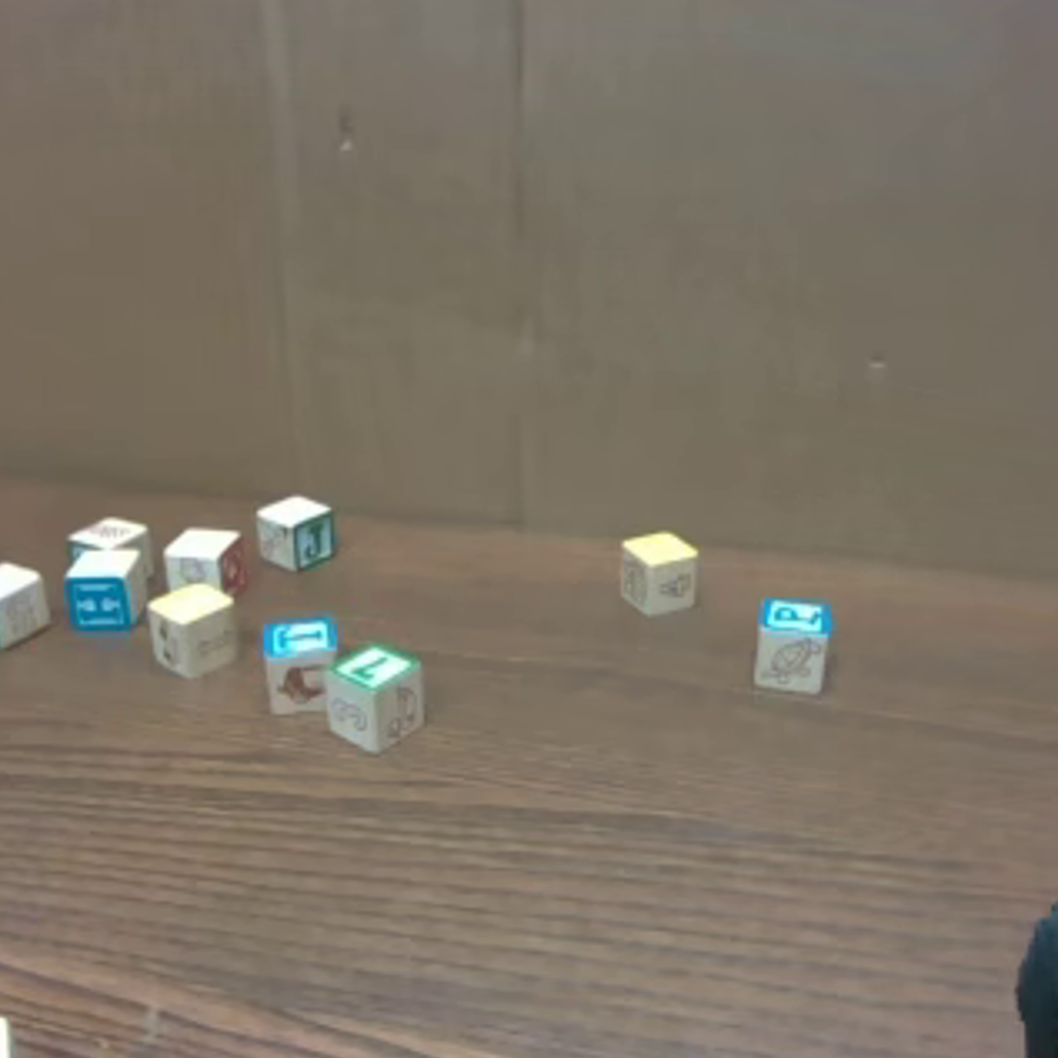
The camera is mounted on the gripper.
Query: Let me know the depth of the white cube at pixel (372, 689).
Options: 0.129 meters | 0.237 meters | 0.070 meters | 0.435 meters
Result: 0.435 meters
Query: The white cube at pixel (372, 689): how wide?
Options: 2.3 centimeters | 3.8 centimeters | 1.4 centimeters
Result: 3.8 centimeters
